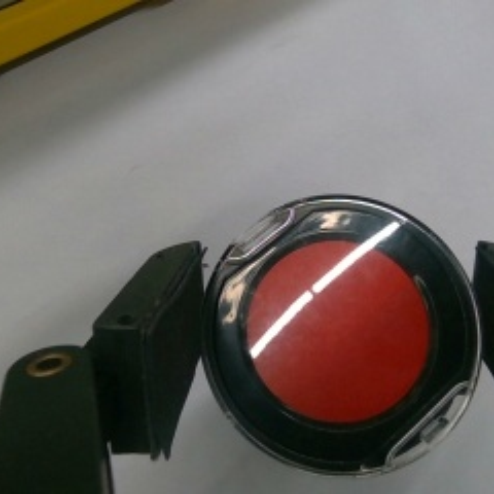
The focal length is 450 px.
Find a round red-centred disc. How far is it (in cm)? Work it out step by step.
Position in the image: (340, 334)
Opposite edges: (248, 332), (429, 332)
Size in the image = 429 - 248 = 181 px
Real size ≈ 3.4 cm
Depth = focal length × real size / size in the image = 450 × 3.4 / 181 = 8.5 cm
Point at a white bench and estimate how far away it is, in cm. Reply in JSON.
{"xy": [492, 124], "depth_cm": 20.7}
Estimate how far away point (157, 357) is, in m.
0.07
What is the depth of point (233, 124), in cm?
20.2
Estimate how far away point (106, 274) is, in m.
0.17
